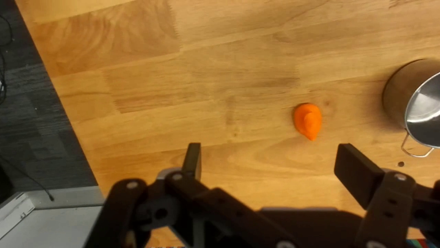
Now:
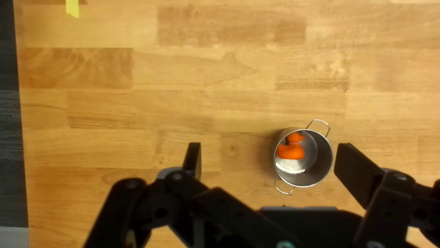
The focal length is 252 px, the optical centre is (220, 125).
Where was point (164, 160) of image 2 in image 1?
[238, 132]
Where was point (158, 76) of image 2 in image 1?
[212, 25]
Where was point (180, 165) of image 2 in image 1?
[259, 135]
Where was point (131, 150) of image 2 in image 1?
[197, 127]
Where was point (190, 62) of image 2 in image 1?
out of view
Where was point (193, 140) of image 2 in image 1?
[272, 102]
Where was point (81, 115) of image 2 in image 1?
[129, 96]
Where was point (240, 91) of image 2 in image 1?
[334, 21]
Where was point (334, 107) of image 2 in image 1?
out of view
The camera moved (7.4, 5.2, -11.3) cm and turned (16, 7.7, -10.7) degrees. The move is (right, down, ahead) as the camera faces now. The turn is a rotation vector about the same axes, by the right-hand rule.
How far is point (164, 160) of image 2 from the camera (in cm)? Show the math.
Match in image 1: (238, 132)
Lens distortion: small
Without the rotation = (238, 132) rotated by (-16, -7.7, 10.7) degrees = (196, 205)
Disparity in y = 205 - 160 = 45 px
Pixels from centre = 205 - 125 = 80 px
Depth = (focal length * move down - pixels from centre * move ahead) / disparity = (252 * 5.2 - 80 * (-11.3)) / 45 = (1310.4 - (-904)) / 45 = 2214.4 / 45 = 49.2 cm
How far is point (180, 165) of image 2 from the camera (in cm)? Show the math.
Match in image 1: (259, 135)
Lens distortion: small
Without the rotation = (259, 135) rotated by (-16, -7.7, 10.7) degrees = (217, 212)
Disparity in y = 212 - 165 = 47 px
Pixels from centre = 212 - 125 = 87 px
Depth = (focal length * move down - pixels from centre * move ahead) / disparity = (252 * 5.2 - 87 * (-11.3)) / 47 = (1310.4 - (-983.1)) / 47 = 2293.5 / 47 = 48.8 cm
